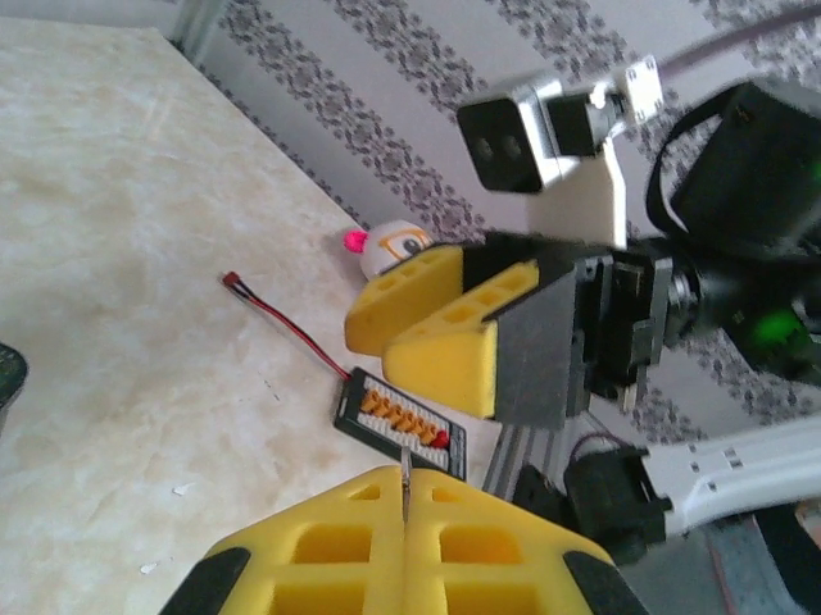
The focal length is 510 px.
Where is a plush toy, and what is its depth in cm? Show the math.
Position in the image: (398, 240)
Opposite edges: (360, 255), (414, 224)
Size in pixels = √((414 − 360)² + (255 − 224)²) = 62 px
Physical size ≈ 7.8 cm
Distance = focal length × physical size ÷ size in pixels = 510 × 7.8 ÷ 62 = 64.2 cm
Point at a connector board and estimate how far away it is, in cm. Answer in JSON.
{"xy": [377, 415], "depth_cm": 46.9}
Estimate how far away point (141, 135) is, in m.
0.541
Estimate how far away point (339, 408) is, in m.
0.463
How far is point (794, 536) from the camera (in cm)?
64.2
